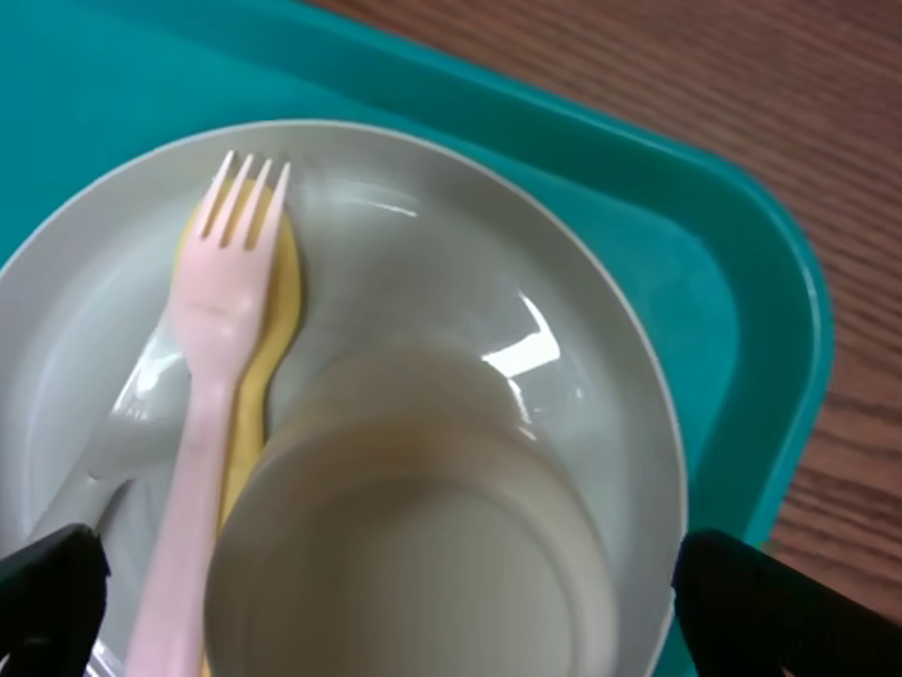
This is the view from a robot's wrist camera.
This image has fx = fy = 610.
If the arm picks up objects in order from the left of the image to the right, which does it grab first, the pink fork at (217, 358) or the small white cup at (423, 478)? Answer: the pink fork
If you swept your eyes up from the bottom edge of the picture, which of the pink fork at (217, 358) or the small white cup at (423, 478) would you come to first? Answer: the small white cup
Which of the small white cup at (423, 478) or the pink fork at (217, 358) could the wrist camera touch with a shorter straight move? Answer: the small white cup
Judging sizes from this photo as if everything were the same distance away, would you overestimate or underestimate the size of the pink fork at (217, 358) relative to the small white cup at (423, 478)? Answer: underestimate
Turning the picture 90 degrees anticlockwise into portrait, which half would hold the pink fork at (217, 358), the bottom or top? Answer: bottom
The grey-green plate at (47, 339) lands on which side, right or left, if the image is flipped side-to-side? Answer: right
